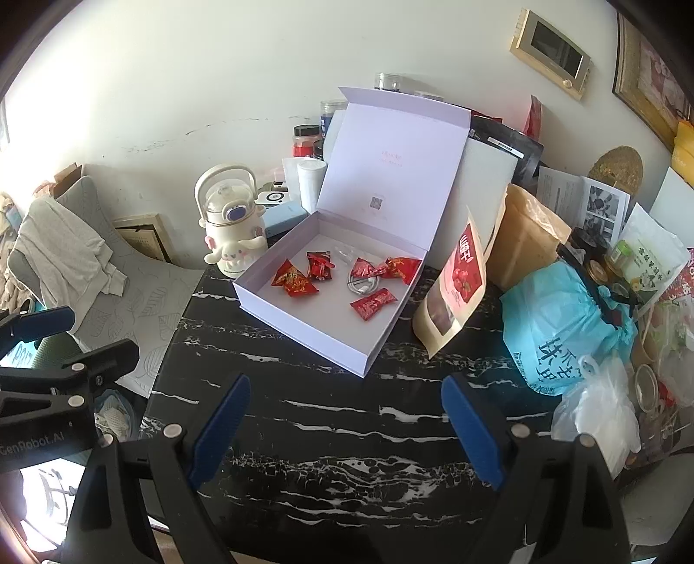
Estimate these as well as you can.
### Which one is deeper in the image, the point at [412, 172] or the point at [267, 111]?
the point at [267, 111]

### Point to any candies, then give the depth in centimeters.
[373, 304], 39.8 centimeters

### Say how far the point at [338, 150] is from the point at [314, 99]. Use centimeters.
20.7 centimeters

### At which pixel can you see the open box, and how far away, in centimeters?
[304, 326], 32.1 centimeters

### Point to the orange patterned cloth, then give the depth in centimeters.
no orange patterned cloth in this image

